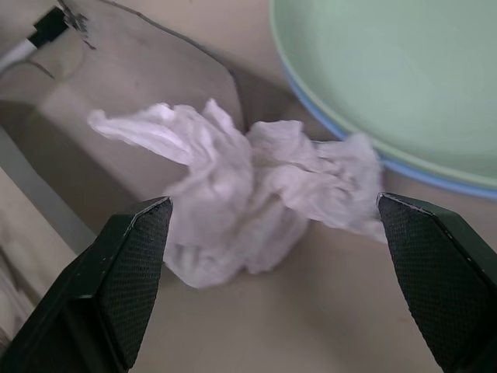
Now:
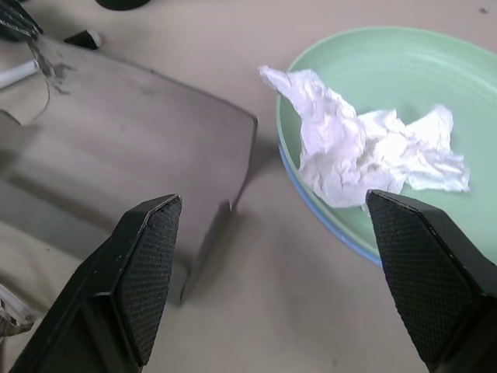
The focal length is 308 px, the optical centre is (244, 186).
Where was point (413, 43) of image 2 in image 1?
out of view
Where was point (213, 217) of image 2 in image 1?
hidden
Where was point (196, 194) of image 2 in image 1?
hidden
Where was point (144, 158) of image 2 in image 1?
hidden
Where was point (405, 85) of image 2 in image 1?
out of view
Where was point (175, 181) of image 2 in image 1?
hidden
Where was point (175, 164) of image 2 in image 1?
hidden
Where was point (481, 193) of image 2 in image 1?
out of view
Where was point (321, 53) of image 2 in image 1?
out of view
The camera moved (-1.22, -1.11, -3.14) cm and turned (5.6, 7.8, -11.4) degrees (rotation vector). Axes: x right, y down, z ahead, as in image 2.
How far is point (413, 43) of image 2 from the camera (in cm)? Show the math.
In image 1: out of view, so can't triangulate
Depth by eye ≈ 23.4 cm
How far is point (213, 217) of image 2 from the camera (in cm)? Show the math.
In image 1: hidden, so can't triangulate
Depth by eye ≈ 18.5 cm
